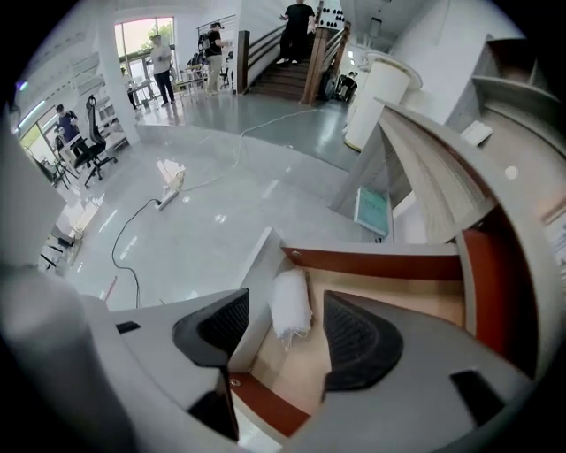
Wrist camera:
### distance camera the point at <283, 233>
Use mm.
It's about 808 millimetres away.

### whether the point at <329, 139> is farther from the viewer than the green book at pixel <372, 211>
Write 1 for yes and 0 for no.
1

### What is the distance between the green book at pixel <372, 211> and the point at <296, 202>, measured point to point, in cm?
They're about 51.3 centimetres apart.

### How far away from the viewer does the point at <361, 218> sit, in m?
Somewhere near 0.538 metres.

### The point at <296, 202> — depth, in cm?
94.5 centimetres.

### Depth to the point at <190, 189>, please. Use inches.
The camera is 35.0 inches from the point at <190, 189>.

